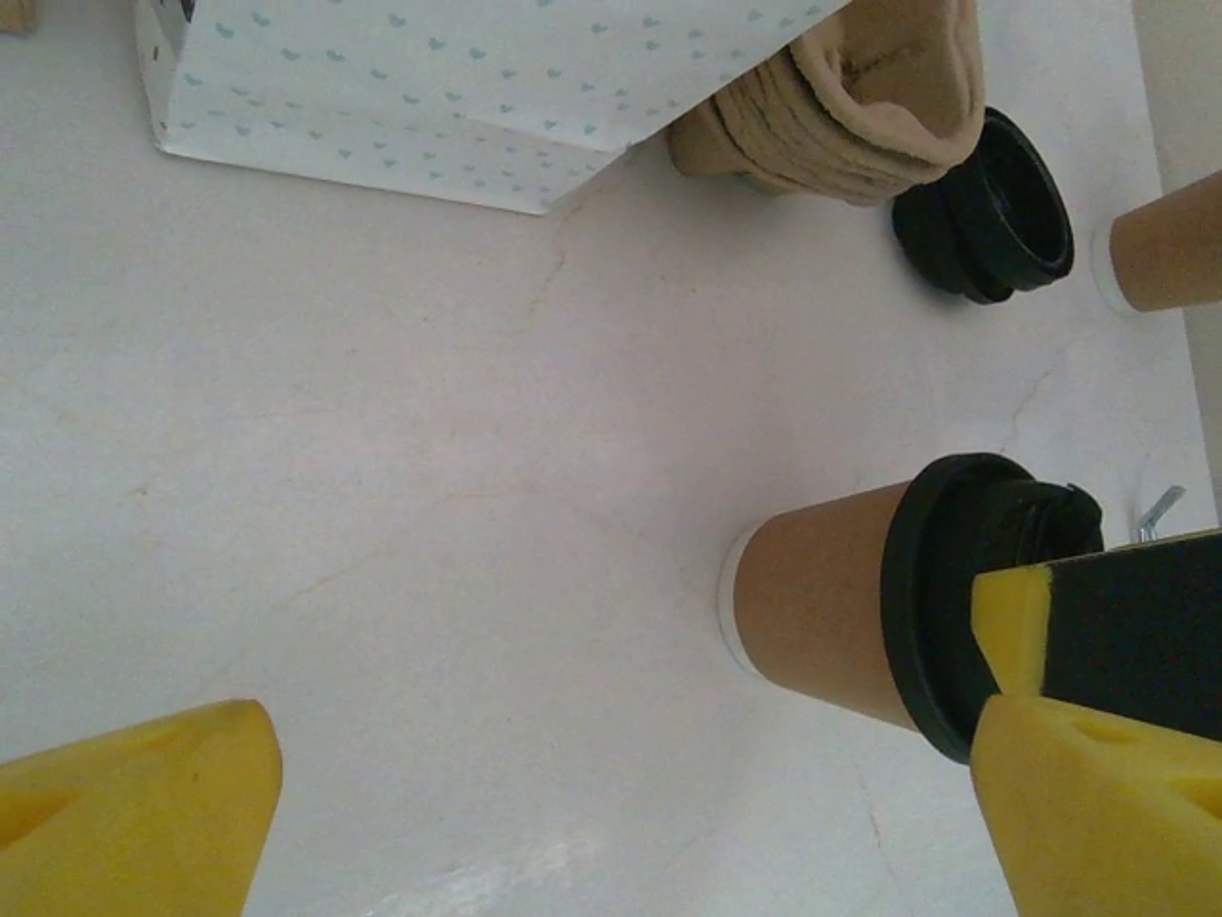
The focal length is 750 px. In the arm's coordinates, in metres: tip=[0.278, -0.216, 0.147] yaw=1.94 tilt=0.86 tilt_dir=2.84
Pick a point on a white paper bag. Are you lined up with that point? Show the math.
White paper bag: pixel (493, 104)
Where the gripper would land if it went straight down: (337, 665)
Gap right in the image ≈ 0.012 m
Gap up in the image ≈ 0.134 m
Image right, in the arm's axes = (cos(yaw), sin(yaw)) = (cos(1.94), sin(1.94)) = (-0.361, 0.933)
Image up, in the arm's axes = (-sin(yaw), cos(yaw)) = (-0.933, -0.361)
Move = gap right * image right + gap up * image up = 0.012 * (-0.361, 0.933) + 0.134 * (-0.933, -0.361) = (-0.129, -0.037) m
New position = tip + move = (0.278, -0.216) + (-0.129, -0.037) = (0.149, -0.253) m
Length of the move = sqrt((-0.129)^2 + (-0.037)^2) = 0.134 m
Lined up (within 0.02 m)? 0.134 >= 0.02, so no
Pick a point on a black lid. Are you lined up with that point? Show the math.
Black lid: pixel (974, 514)
Where the gripper would land if it went straight down: (337, 665)
Gap right in the image ≈ 0.138 m
Gap up in the image ≈ 0.039 m
Image right, in the arm's axes = (cos(yaw), sin(yaw)) = (cos(1.94), sin(1.94)) = (-0.361, 0.933)
Image up, in the arm's axes = (-sin(yaw), cos(yaw)) = (-0.933, -0.361)
Move = gap right * image right + gap up * image up = 0.138 * (-0.361, 0.933) + 0.039 * (-0.933, -0.361) = (-0.086, 0.115) m
New position = tip + move = (0.278, -0.216) + (-0.086, 0.115) = (0.192, -0.101) m
Length of the move = sqrt((-0.086)^2 + 0.115^2) = 0.144 m
Lined up (within 0.02 m)? 0.144 >= 0.02, so no
